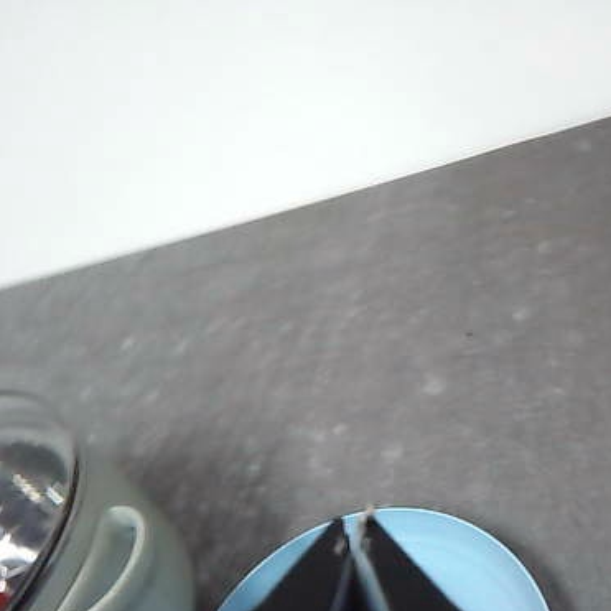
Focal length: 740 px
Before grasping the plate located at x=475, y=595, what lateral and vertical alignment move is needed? right: 2.5in, down: 6.6in
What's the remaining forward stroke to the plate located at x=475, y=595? ~8.3in
